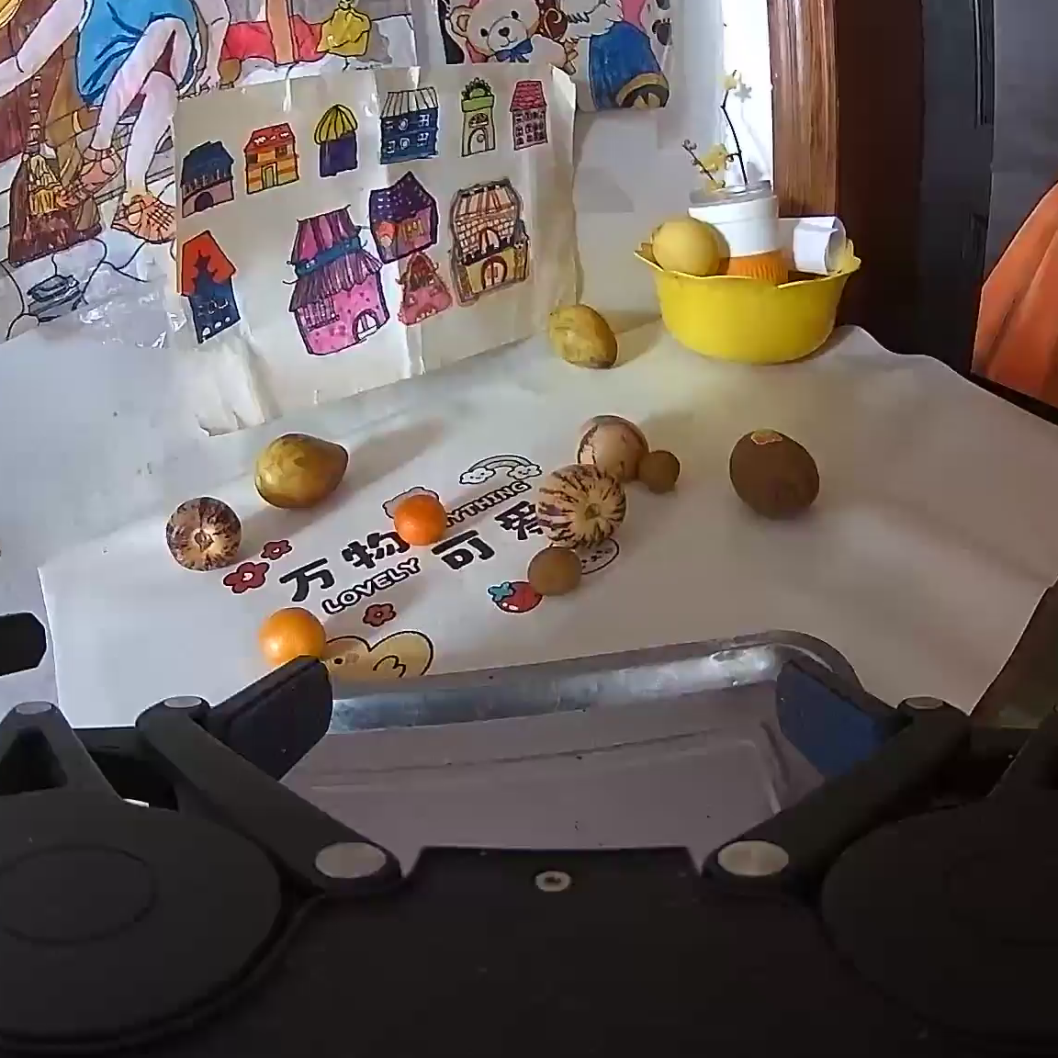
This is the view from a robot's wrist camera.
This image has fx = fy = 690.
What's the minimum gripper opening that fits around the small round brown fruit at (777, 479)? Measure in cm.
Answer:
about 6.1 centimetres
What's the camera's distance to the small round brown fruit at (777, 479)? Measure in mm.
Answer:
about 408 millimetres
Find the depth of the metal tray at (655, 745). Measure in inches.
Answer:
about 11.6 inches
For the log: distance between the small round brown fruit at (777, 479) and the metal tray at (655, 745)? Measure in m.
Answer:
about 0.191 metres
